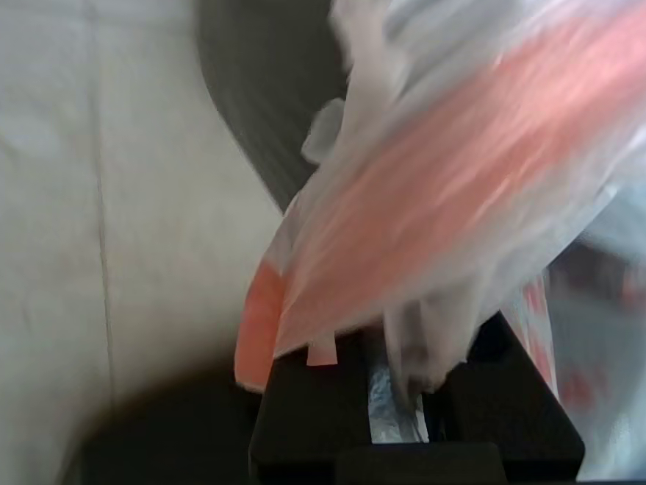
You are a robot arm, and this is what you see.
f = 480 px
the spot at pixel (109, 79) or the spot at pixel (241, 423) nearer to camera Comparing the spot at pixel (109, 79) and the spot at pixel (241, 423), the smaller distance from the camera belongs to the spot at pixel (109, 79).
